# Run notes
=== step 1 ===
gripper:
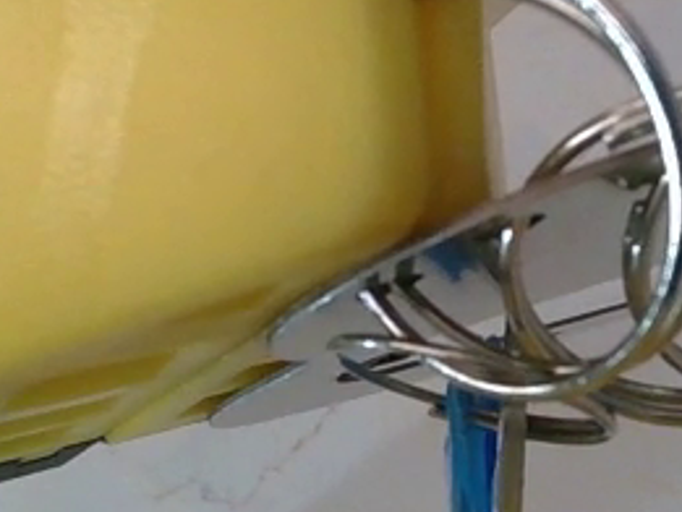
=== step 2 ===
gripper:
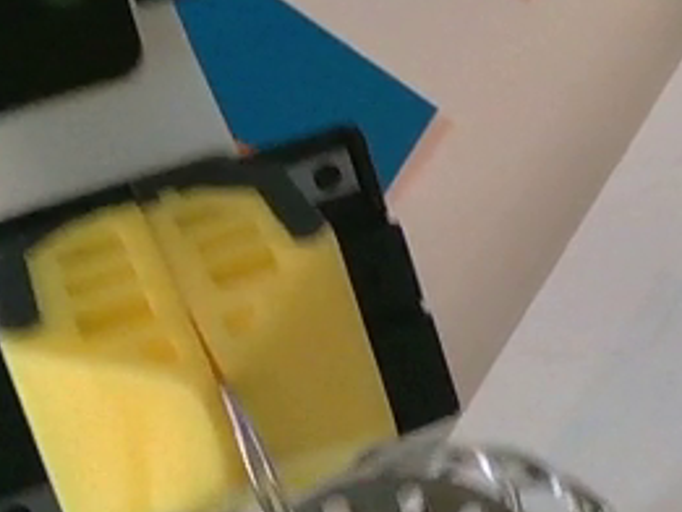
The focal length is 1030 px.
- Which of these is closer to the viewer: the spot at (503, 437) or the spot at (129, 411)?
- The spot at (129, 411) is closer.
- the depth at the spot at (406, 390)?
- I'd say 21.5 centimetres.
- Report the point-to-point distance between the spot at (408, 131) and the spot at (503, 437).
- Somewhere around 25.6 centimetres.
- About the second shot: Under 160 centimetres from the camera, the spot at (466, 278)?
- yes
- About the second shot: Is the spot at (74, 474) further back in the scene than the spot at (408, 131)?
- no
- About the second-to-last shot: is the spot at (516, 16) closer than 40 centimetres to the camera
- no
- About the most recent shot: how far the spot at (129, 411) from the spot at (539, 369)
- They're about 61.4 centimetres apart.
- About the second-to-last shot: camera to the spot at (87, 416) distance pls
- The spot at (87, 416) sits about 7.5 centimetres away.
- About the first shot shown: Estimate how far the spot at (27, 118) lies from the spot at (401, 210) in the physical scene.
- roughly 1.9 centimetres
